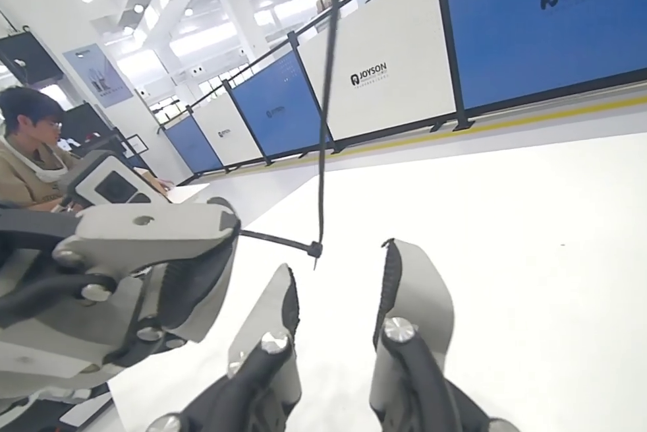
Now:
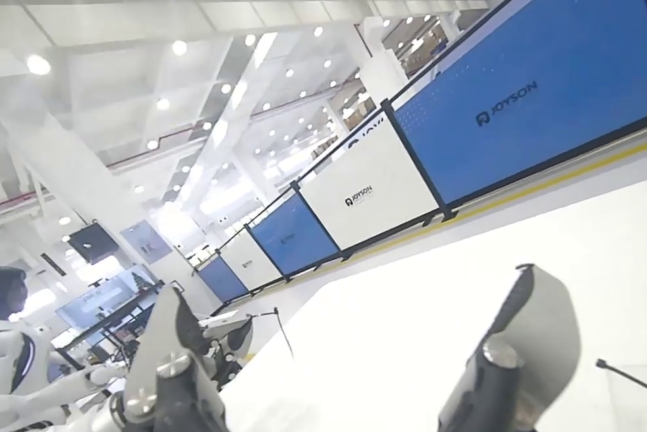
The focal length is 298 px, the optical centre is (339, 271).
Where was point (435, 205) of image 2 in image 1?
[452, 107]
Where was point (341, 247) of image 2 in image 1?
[335, 137]
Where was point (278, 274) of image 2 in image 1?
[258, 153]
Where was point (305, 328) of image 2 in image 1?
[292, 219]
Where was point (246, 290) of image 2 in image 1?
[220, 164]
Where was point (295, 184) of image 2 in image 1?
[293, 37]
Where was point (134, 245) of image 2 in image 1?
[83, 77]
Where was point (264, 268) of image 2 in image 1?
[243, 143]
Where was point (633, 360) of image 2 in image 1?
out of view
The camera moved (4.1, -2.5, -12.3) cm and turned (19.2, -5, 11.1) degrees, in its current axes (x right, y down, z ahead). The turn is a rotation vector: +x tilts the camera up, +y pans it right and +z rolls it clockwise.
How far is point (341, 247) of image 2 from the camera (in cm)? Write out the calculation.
Match in image 1: (335, 137)
Lens distortion: small
With the camera's turn undone = (335, 137) rotated by (-19.2, 5, -11.1) degrees = (346, 245)
Parallax in x = 346 - 341 = 5 px, too small to triangulate
Estimated depth ~ 350.2 cm
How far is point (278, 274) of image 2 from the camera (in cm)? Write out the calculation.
Match in image 1: (258, 153)
Lens distortion: small
With the camera's turn undone = (258, 153) rotated by (-19.2, 5, -11.1) degrees = (279, 273)
Parallax in x = 279 - 278 = 1 px, too small to triangulate
Estimated depth ~ 428.6 cm
